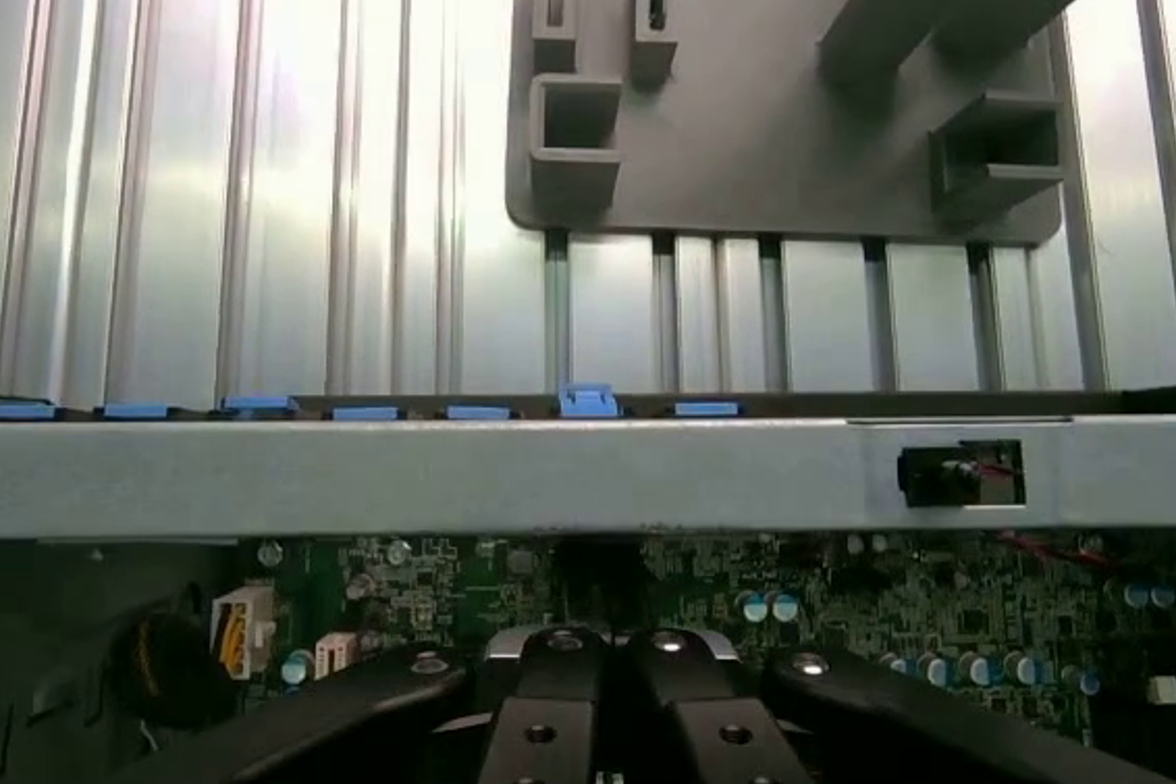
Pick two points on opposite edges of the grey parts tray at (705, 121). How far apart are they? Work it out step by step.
Physical span ~ 20.0 cm
Edge pixels: (515, 16), (1045, 31)
Apparent span = sqrt((1045 - 515)**2 + (31 - 16)**2) = 530 px
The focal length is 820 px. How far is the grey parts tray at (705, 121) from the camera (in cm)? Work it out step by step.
Distance from the camera = focal length * physical span / apparent span = 820 * 20.0 / 530 = 30.9 cm
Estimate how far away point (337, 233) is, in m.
0.299
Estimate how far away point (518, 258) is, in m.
0.300
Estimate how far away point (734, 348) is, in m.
0.299
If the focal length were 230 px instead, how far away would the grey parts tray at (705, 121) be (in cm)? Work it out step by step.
Distance from the camera = focal length * physical span / apparent span = 230 * 20.0 / 530 = 8.7 cm
